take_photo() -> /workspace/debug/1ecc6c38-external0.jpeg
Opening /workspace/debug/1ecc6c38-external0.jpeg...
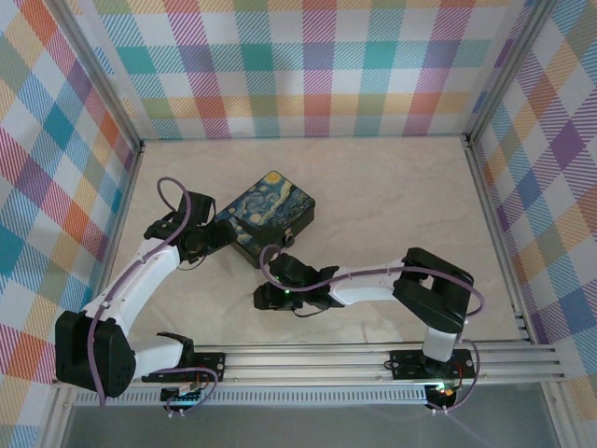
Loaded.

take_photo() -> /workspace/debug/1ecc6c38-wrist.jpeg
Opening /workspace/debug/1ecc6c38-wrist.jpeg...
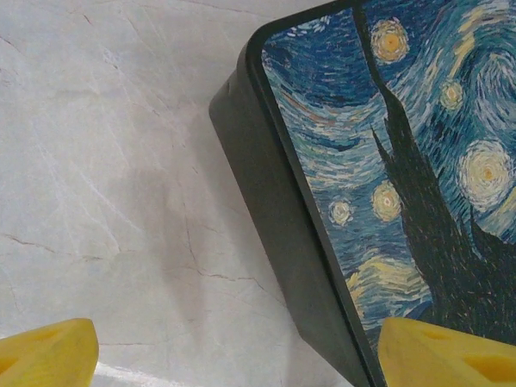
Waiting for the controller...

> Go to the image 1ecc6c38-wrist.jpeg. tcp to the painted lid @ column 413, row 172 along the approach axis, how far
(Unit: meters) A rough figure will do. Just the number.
0.06
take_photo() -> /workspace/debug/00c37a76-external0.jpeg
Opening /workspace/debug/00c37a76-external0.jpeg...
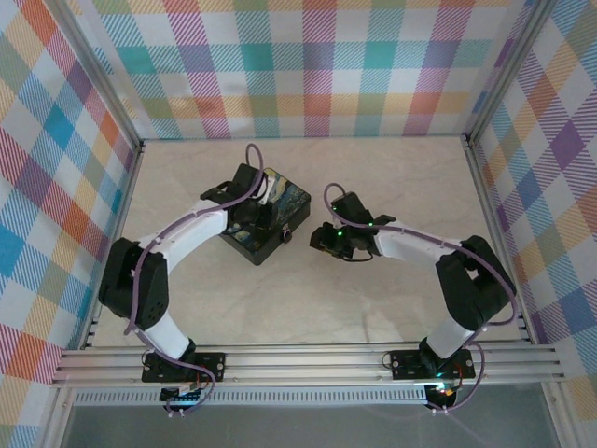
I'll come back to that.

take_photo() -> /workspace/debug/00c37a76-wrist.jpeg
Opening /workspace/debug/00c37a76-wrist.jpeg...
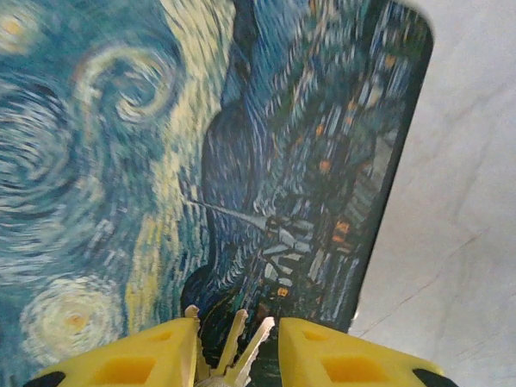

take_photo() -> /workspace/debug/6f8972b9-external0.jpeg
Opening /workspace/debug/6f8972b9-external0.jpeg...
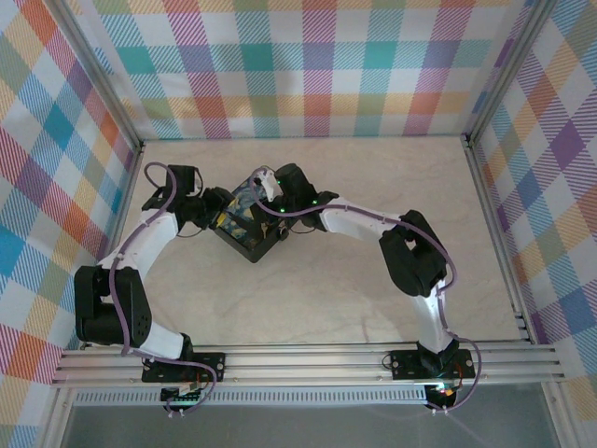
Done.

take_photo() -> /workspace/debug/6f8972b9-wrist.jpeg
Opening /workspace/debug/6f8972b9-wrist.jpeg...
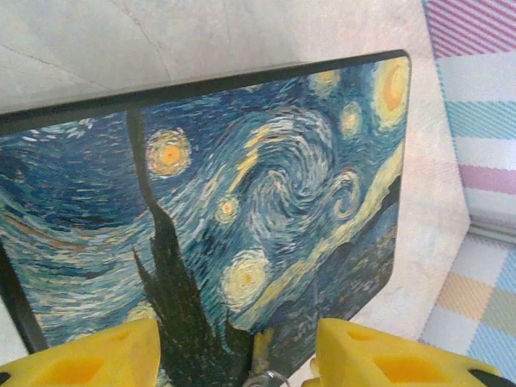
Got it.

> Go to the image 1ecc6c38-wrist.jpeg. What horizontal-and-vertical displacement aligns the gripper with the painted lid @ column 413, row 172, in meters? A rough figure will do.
0.07 to the right and 0.02 up
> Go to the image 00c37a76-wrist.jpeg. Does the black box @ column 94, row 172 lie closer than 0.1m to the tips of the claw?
yes
